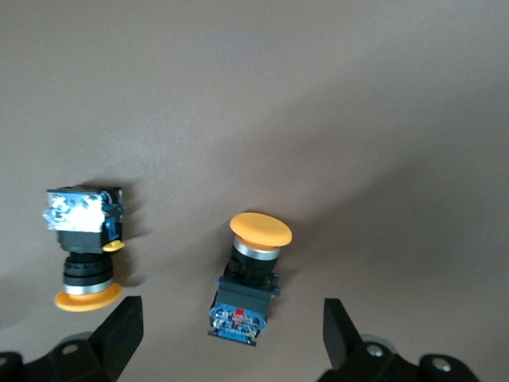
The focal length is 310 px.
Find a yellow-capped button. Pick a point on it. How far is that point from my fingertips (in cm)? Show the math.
Where the fingertips would meet: pixel (236, 304), depth ≈ 16.4 cm
Yellow-capped button: pixel (260, 230), depth ≈ 18.3 cm
Ahead = object depth − fingertip depth = 18.3 − 16.4 = 1.9 cm
Right of the fingertips ≈ 1.3 cm
Down from the fingertips ≈ -3.7 cm
Total distance = √(ahead² + right² + down²) = √(1.9² + 1.3² + (-3.7)²) = 4.4 cm
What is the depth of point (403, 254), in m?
0.209
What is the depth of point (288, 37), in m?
0.188
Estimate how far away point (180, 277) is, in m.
0.220
